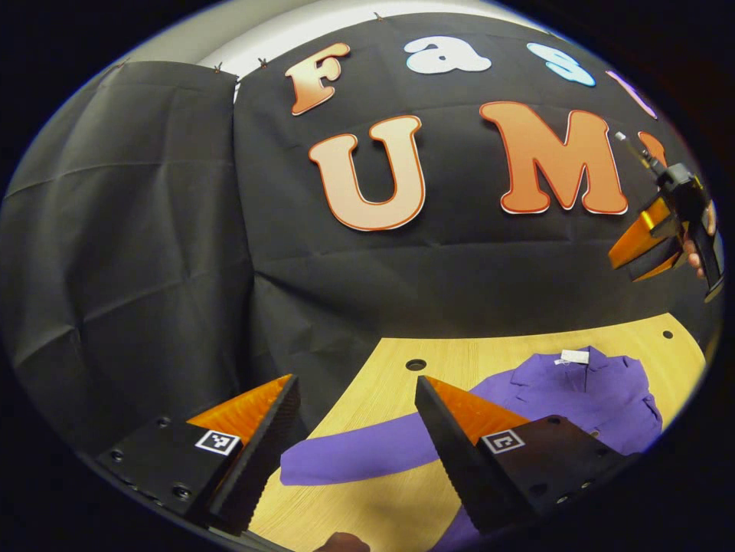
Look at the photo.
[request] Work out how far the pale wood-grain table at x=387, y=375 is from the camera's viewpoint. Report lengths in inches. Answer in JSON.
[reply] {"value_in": 24}
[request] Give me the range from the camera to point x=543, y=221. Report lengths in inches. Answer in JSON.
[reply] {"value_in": 20}
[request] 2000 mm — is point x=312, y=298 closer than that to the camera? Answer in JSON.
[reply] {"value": true}
